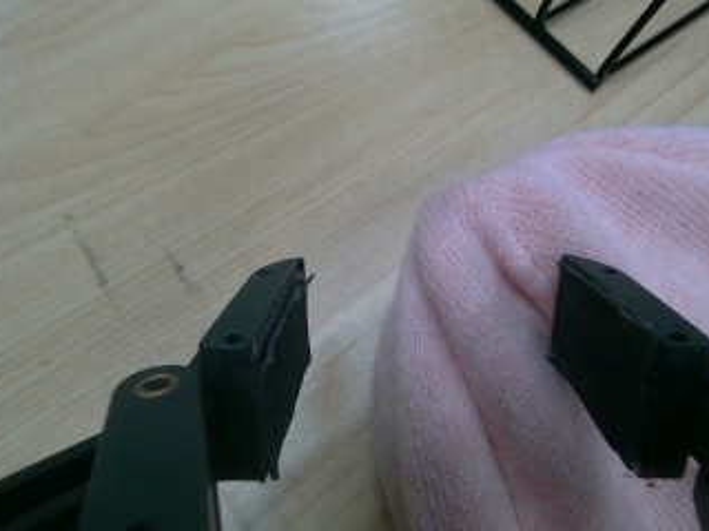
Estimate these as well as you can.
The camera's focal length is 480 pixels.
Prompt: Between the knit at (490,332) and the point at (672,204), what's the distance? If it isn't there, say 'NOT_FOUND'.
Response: 7.0 centimetres

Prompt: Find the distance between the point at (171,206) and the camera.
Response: 16.0 centimetres

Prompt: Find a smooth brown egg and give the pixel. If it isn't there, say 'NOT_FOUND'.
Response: NOT_FOUND

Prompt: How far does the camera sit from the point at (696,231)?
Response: 12.8 centimetres

